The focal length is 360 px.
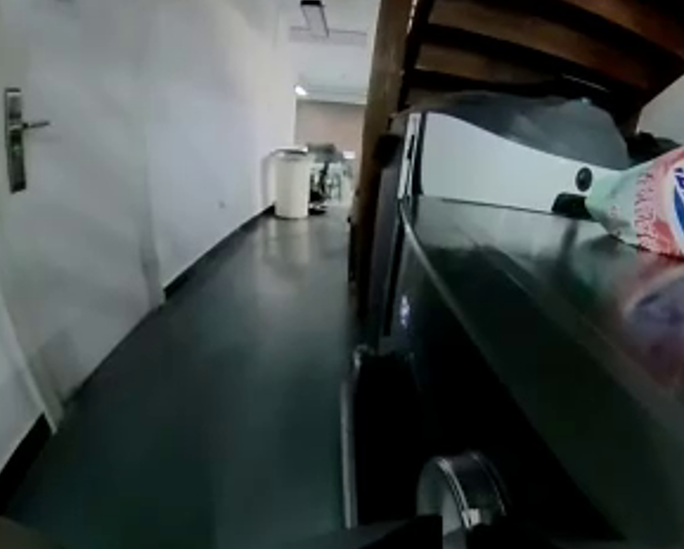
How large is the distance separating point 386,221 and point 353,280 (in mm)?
1287

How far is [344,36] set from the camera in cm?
462.8

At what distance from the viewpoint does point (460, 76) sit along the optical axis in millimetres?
1623

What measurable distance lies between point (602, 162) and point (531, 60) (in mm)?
1190

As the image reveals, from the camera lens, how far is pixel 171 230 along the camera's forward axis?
2.40m

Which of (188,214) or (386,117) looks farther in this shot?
(188,214)

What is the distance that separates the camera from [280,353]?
1710 mm

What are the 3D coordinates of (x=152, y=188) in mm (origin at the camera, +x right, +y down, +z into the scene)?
(-1108, -515, 2135)

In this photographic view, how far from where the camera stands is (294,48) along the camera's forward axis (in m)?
4.79

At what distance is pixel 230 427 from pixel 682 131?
91.20 inches

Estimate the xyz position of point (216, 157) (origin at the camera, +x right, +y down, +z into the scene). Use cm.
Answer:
(-106.4, -97.8, 311.1)

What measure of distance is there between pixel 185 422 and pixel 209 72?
99.83 inches

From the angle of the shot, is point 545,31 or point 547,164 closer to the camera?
point 547,164

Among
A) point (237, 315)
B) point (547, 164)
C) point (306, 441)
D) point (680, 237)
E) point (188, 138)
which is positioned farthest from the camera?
point (188, 138)

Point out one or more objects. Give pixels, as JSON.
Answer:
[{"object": "dial", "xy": [462, 502]}]

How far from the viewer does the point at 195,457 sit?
1092 mm

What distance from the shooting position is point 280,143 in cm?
524.4

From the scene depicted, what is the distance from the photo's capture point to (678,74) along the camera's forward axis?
1136mm
